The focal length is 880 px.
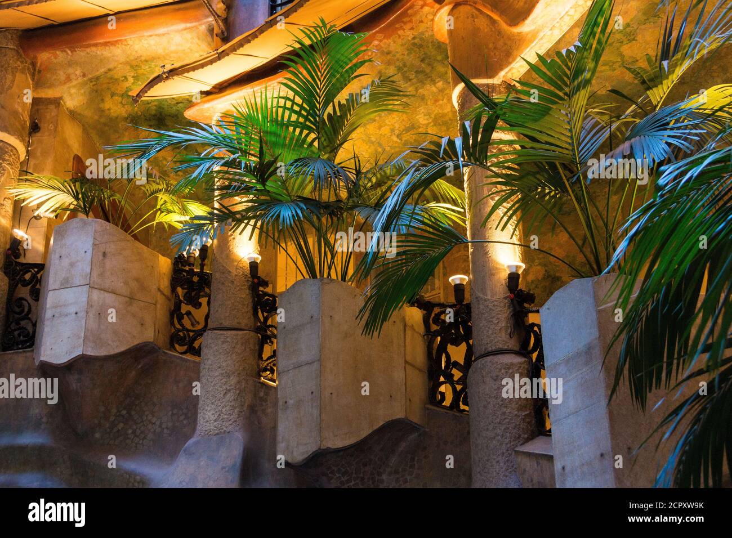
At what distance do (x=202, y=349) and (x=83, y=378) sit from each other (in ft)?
3.14

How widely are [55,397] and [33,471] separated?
1.95 ft

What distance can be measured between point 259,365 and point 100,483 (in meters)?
1.52

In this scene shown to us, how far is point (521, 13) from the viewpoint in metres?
6.30

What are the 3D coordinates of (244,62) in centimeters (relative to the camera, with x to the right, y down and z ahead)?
(-102, -175, 742)

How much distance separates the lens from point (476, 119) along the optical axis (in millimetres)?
3965

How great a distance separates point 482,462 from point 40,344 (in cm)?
360

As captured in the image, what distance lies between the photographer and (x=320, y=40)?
18.6 feet

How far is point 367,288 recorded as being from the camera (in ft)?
15.1

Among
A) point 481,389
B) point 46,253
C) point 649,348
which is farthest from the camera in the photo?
point 46,253

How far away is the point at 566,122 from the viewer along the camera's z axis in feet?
13.1

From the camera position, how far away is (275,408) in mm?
6555

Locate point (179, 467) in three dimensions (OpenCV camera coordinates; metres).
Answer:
(-1.33, 1.42, 6.28)

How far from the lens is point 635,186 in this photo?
13.3 ft

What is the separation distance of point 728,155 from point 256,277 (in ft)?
15.4

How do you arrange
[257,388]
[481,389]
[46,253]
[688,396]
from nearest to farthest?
[688,396] < [481,389] < [257,388] < [46,253]

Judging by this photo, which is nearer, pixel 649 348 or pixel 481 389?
pixel 649 348

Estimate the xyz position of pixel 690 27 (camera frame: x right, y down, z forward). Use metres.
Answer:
(2.84, -2.11, 7.69)

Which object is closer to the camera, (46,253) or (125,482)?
(125,482)

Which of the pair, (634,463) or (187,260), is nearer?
(634,463)

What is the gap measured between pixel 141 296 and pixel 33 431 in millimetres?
1395

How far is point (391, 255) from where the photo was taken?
4.70m

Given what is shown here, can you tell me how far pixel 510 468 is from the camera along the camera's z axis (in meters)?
5.12
